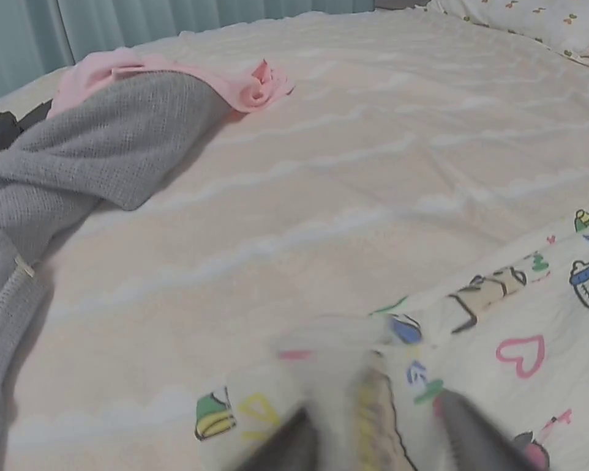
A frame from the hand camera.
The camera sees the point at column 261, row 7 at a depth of 1.13 m.
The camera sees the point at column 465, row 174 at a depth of 0.21 m.
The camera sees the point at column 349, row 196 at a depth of 0.21 m.
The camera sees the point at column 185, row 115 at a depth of 0.26 m.
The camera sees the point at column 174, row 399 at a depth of 0.13 m.
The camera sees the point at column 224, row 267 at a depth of 0.18 m.
